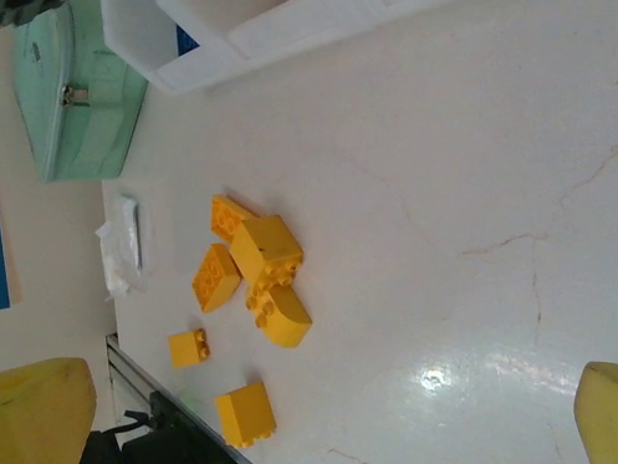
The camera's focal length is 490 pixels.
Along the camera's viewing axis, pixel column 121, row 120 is 0.54 m out.
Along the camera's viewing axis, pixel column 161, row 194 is 0.54 m out.
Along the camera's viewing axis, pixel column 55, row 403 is 0.09 m out.
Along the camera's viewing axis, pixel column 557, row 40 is 0.18 m out.
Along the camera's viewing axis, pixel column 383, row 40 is 0.25 m out.
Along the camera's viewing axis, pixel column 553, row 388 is 0.21 m out.
